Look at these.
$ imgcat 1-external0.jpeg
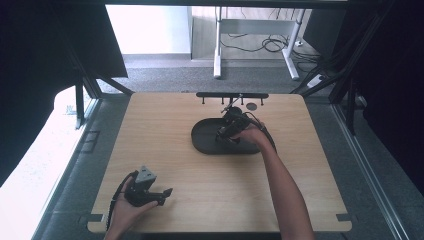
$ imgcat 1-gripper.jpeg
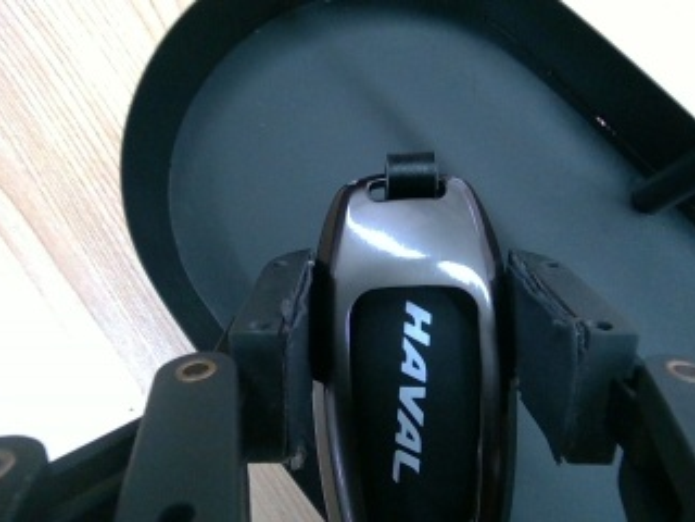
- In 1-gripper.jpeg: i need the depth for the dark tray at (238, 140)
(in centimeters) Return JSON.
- {"result_cm": 18.1}
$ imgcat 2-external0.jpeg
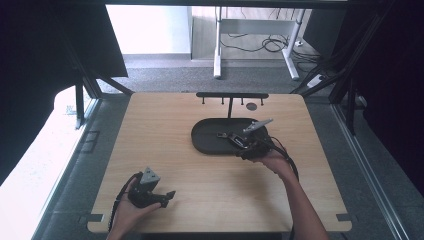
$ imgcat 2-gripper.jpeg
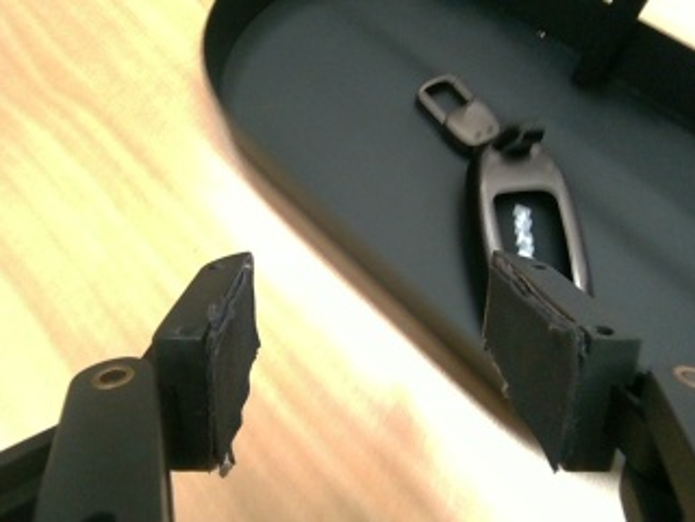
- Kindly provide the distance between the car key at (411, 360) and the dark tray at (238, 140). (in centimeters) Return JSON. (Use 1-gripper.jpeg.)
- {"result_cm": 12.6}
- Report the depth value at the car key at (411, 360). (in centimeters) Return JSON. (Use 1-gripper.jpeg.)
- {"result_cm": 8.7}
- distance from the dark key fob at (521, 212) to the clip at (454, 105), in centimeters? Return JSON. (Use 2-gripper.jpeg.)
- {"result_cm": 6.8}
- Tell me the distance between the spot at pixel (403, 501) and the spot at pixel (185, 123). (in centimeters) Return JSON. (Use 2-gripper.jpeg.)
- {"result_cm": 18.8}
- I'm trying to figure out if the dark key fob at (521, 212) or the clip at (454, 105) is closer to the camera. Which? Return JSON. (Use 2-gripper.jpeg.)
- {"result": "dark key fob"}
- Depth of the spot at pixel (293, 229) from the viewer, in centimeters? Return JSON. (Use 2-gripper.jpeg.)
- {"result_cm": 20.1}
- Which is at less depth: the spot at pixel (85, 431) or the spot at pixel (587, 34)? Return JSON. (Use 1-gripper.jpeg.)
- {"result": "spot at pixel (587, 34)"}
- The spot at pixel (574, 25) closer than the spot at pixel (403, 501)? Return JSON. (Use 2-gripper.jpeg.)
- {"result": false}
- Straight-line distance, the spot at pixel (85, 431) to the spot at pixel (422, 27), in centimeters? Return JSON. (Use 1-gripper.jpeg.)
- {"result_cm": 19.3}
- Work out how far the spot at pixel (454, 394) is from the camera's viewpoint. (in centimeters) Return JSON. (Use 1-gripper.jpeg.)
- {"result_cm": 8.6}
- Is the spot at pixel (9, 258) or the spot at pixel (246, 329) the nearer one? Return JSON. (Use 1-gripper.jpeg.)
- {"result": "spot at pixel (246, 329)"}
